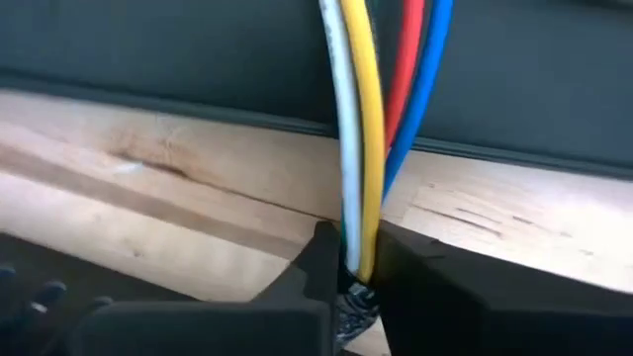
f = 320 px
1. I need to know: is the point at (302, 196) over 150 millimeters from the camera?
nope
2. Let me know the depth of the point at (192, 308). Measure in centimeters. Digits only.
3.5
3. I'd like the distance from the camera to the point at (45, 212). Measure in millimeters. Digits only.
100
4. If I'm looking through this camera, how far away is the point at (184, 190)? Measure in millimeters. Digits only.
98
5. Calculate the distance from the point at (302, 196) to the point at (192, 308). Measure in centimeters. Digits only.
6.7
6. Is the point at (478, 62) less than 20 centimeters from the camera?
yep
